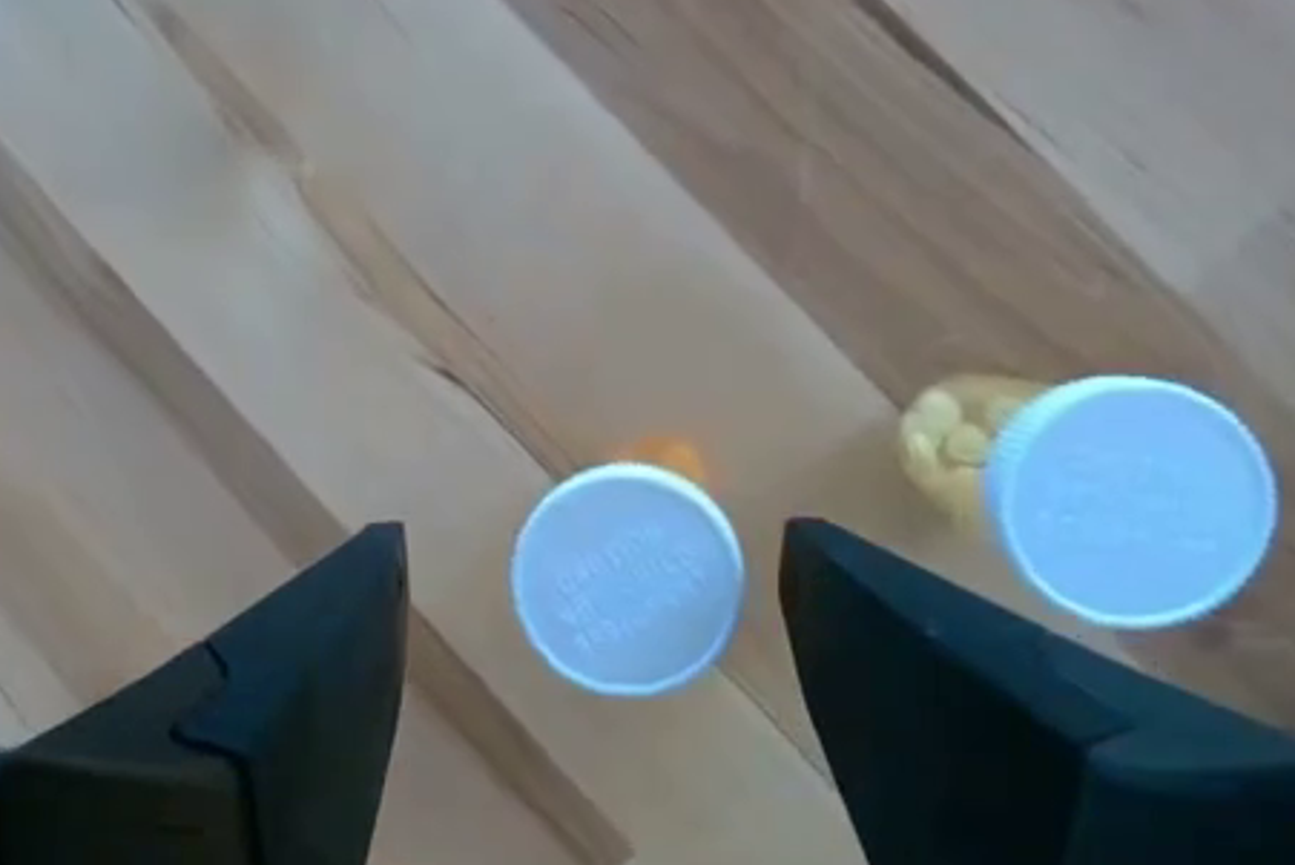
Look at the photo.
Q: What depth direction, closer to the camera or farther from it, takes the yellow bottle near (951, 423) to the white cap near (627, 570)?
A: closer
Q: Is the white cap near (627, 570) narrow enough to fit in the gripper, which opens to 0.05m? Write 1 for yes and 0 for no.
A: 1
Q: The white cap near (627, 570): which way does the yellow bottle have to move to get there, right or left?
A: left
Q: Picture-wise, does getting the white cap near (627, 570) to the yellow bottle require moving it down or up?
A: up
